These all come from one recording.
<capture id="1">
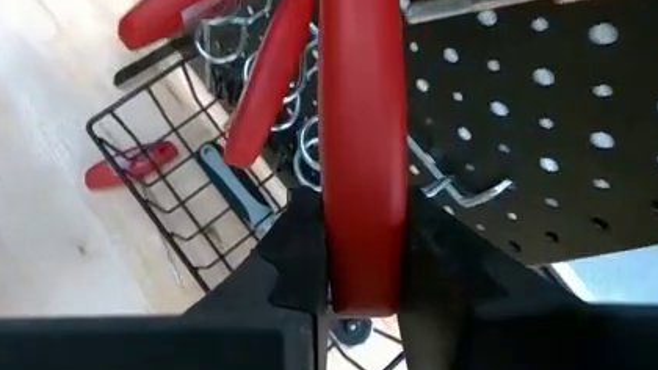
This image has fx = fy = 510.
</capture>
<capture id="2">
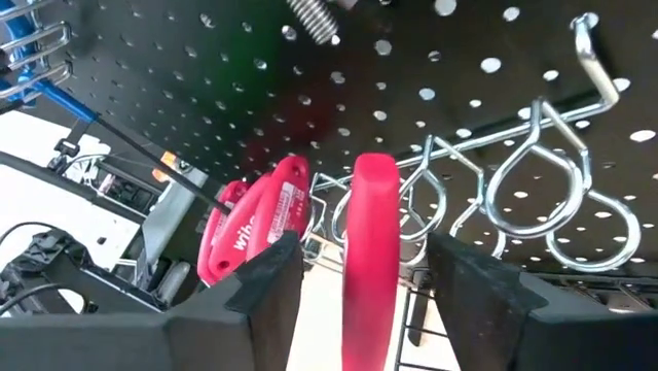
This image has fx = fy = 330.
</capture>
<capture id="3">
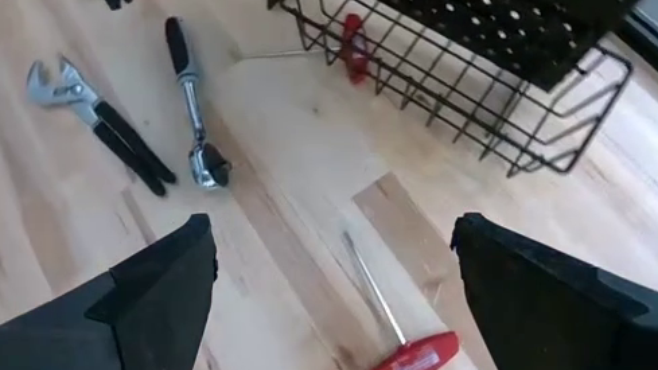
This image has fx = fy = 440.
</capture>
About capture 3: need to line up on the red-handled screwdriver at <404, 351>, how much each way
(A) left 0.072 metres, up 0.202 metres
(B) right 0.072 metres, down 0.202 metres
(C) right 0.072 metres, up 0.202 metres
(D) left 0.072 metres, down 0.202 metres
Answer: (B)
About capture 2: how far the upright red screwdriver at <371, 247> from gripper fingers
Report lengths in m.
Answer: 0.017 metres
